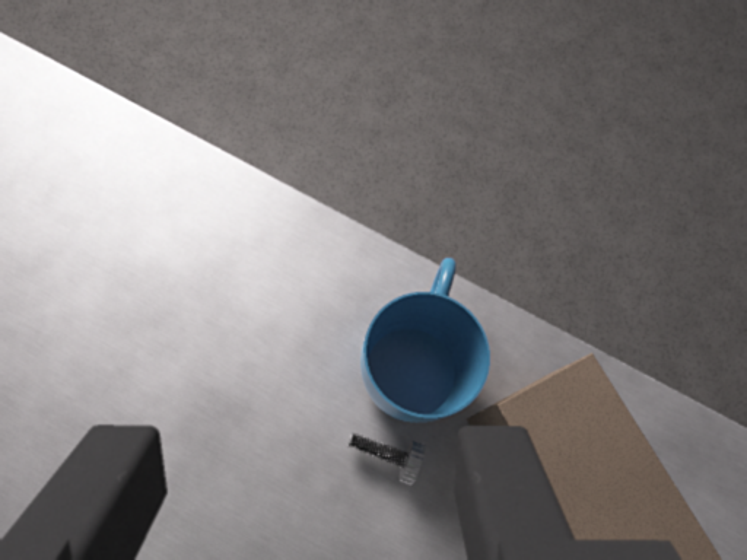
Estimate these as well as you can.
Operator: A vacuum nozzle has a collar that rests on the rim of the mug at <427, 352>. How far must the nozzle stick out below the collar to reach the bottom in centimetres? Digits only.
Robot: 6.7
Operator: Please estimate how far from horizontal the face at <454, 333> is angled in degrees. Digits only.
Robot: 83
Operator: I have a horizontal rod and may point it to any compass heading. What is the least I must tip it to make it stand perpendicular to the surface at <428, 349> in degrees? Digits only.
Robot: 90
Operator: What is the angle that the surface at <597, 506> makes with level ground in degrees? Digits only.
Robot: 0
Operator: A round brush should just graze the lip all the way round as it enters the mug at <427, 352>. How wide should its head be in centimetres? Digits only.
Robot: 8.0
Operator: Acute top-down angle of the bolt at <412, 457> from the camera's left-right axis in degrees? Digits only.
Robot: 20
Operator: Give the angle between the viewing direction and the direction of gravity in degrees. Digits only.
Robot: 21
